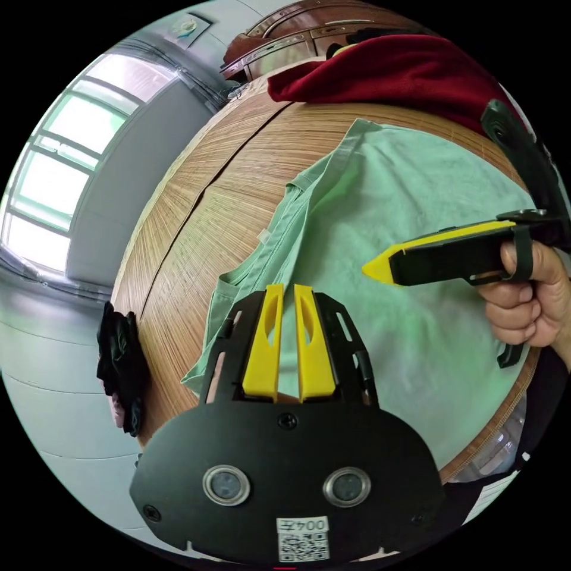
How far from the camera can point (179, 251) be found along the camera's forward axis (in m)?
0.435

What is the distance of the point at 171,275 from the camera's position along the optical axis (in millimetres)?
434

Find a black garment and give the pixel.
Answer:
[119,363]

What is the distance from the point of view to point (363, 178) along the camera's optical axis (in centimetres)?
21.8

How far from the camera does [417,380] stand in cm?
14.3

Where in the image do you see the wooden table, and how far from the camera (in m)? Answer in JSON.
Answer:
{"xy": [196, 214], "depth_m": 0.436}

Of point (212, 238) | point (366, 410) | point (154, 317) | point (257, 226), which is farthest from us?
point (154, 317)

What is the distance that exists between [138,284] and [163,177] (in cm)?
95.9

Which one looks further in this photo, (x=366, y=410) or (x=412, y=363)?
(x=412, y=363)

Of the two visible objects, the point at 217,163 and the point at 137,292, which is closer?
the point at 217,163

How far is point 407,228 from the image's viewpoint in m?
0.180

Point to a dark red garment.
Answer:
(392, 71)

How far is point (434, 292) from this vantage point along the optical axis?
0.150 metres

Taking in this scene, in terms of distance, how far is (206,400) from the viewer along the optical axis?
0.184ft

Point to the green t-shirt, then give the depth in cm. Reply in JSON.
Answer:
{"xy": [380, 238], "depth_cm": 19.3}

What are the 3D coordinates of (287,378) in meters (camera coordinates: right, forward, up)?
(0.001, 0.212, -0.119)

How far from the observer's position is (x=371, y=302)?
18.8 centimetres

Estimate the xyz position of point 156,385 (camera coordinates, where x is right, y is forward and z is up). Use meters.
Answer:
(-0.428, 0.397, -0.307)

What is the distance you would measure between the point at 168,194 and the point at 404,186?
104.9cm

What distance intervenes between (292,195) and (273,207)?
4.4 centimetres

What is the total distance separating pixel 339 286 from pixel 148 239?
3.110 ft
